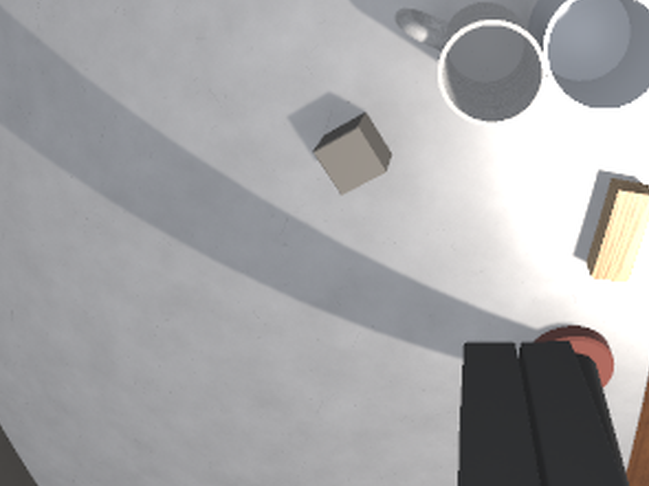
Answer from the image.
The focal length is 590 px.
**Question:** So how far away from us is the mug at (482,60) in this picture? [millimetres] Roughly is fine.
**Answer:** 421

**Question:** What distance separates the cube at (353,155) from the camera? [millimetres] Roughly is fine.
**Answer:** 442

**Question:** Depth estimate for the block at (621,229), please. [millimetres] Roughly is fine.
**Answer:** 439

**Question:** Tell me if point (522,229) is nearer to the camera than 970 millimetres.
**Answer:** yes

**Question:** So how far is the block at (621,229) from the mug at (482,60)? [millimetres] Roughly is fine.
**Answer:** 180

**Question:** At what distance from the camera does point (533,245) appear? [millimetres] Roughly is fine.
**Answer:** 491

